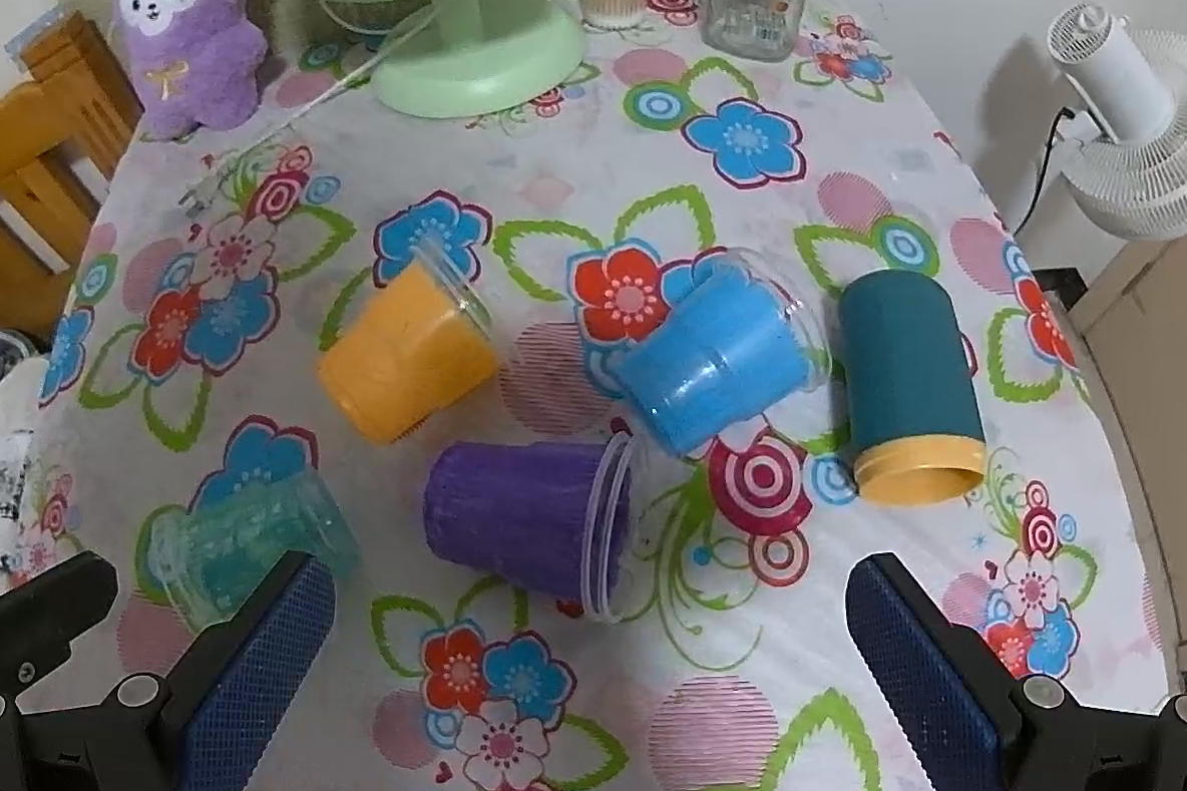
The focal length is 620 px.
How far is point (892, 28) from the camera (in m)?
0.56
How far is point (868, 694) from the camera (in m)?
0.24
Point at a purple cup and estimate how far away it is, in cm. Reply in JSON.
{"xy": [528, 517], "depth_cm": 22.3}
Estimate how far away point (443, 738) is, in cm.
24.2
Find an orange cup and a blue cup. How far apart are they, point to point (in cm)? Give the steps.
Orange cup: at (408, 357), depth ~ 26.5 cm
Blue cup: at (718, 357), depth ~ 25.6 cm
Difference in the image plane ~ 13.4 cm
Depth difference = 26.5 - 25.6 = 0.9 cm
Total distance = sqrt(difference in the image plane**2 + depth difference**2) = sqrt(13.4**2 + 0.9**2) = 13.4 cm
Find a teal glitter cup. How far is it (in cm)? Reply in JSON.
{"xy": [243, 549], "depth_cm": 22.1}
